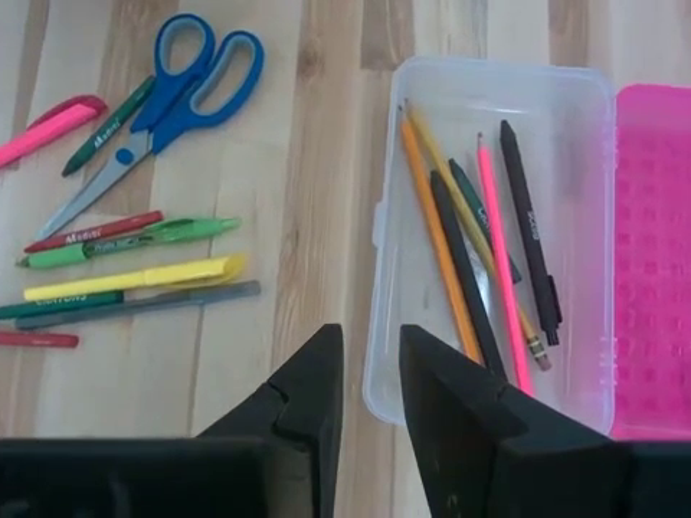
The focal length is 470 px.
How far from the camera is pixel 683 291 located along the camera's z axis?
0.30 m

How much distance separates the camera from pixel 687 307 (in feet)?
0.98

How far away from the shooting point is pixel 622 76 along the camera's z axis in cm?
32.9

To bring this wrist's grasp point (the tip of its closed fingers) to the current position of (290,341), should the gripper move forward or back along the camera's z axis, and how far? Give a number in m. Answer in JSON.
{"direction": "forward", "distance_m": 0.177}

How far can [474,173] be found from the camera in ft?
1.01

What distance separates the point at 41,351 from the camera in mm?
278

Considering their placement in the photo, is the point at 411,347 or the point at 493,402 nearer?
the point at 493,402

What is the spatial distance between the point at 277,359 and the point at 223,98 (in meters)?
0.18

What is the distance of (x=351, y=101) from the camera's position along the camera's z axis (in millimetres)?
317

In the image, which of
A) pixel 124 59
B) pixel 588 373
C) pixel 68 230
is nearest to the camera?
pixel 588 373

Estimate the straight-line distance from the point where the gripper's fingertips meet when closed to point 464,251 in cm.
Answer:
19.5

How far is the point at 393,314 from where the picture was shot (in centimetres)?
29.1

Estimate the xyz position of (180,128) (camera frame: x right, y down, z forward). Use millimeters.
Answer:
(-108, -85, 302)

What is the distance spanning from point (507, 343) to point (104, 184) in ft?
0.89

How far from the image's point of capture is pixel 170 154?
0.998 ft

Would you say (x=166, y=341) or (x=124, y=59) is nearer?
(x=166, y=341)

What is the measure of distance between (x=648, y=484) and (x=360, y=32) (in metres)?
0.34

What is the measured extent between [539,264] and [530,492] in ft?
0.84

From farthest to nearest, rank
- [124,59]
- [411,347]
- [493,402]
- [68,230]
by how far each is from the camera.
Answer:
[124,59] > [68,230] > [411,347] > [493,402]

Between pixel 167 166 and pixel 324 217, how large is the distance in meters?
0.11

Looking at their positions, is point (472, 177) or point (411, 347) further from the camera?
point (472, 177)

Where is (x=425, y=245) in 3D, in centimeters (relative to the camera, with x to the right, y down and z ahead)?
(5.0, -0.9, 30.0)

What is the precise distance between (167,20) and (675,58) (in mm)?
355

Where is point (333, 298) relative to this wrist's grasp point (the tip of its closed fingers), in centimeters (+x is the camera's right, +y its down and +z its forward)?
(-1.4, 0.5, 18.3)

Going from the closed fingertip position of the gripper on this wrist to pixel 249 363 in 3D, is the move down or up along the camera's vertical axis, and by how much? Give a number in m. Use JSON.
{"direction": "down", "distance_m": 0.044}

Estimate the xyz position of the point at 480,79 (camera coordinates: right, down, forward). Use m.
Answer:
(0.086, -0.115, 0.303)

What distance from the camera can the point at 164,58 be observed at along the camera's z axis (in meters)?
0.31
